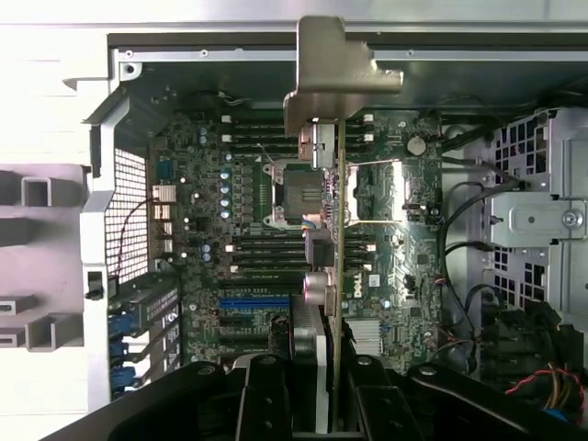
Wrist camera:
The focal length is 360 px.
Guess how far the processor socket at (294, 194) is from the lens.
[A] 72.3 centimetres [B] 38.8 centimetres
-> [B] 38.8 centimetres
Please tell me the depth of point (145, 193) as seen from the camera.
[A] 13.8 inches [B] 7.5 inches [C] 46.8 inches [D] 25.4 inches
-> [A] 13.8 inches
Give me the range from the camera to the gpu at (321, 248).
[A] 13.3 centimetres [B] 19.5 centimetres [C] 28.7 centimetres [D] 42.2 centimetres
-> [A] 13.3 centimetres
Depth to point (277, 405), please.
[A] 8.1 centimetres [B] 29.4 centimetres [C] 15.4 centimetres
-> [A] 8.1 centimetres
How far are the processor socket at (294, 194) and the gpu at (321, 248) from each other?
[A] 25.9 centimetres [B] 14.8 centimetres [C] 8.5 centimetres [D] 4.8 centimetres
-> [A] 25.9 centimetres
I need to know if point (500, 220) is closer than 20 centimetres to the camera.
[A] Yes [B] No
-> [B] No
